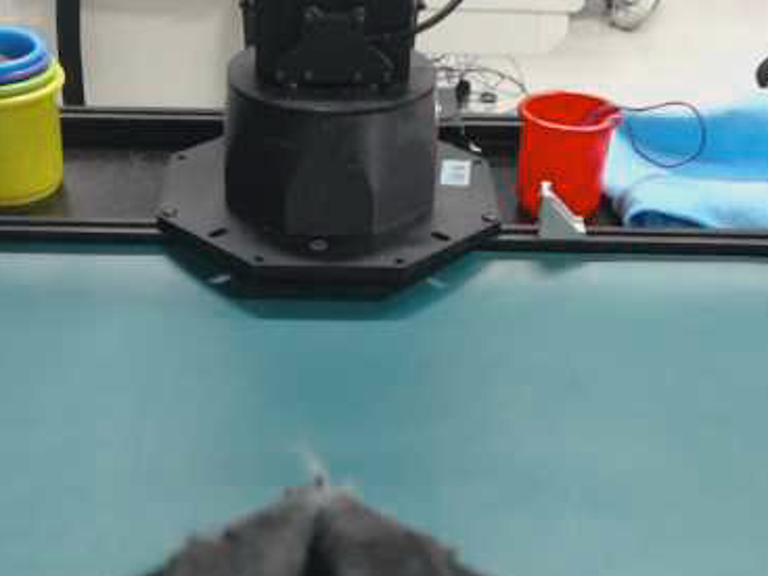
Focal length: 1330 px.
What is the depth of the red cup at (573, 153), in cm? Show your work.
True size ≈ 5.6 cm
Opposite edges: (520, 152), (606, 155)
Size in the image = √((606 − 520)² + (155 − 152)²) = 86 px
Depth = focal length × true size / size in the image = 1330 × 5.6 / 86 = 86.6 cm
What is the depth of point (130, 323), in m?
0.77
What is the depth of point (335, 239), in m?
0.79
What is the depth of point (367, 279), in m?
0.78
